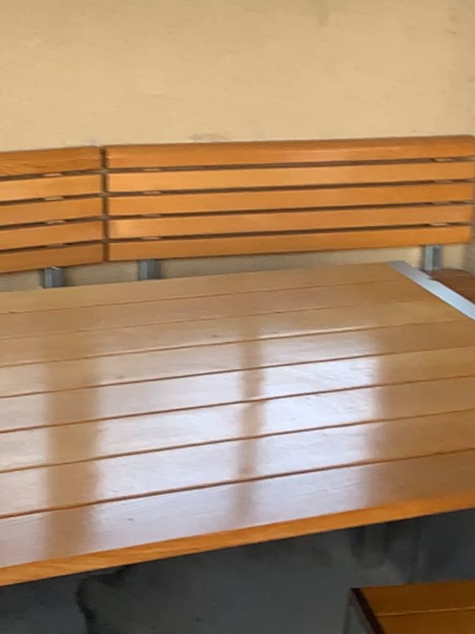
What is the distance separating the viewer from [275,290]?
7.61 ft

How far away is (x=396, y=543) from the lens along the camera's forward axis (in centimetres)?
279

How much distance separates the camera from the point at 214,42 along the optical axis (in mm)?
3025

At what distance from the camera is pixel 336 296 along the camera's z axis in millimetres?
2309

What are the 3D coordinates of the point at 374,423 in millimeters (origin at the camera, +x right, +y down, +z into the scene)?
(211, 163, 1833)

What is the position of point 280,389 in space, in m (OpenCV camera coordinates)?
(0.07, 0.12, 1.92)

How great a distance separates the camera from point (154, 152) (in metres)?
3.04

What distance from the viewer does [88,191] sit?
118 inches

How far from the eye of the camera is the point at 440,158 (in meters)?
3.29

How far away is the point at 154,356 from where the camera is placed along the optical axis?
200 cm

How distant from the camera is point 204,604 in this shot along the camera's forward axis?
8.45 feet
